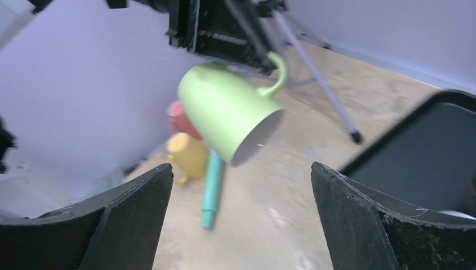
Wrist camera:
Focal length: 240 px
Quick one: fingertip distance to the green mug at (235, 115)?
10 cm, roughly.

Could you work out how far sideways the hand has to go to line up with the black tray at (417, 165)?
That's 31 cm to the right.

What is the separation between the fingertips and the yellow mug at (187, 150)?
Close to 42 cm.

